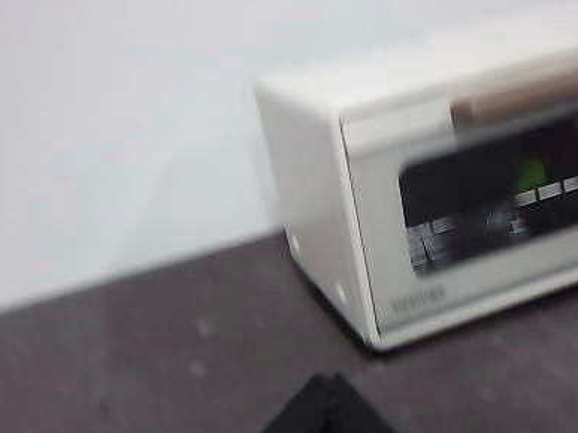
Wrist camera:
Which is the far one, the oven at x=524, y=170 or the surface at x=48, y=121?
surface at x=48, y=121
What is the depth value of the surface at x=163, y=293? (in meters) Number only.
0.724
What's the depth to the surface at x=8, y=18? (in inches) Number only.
27.4
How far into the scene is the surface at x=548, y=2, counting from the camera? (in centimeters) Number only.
84.8
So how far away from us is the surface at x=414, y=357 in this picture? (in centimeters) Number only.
50.6
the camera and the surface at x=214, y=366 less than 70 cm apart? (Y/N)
Y
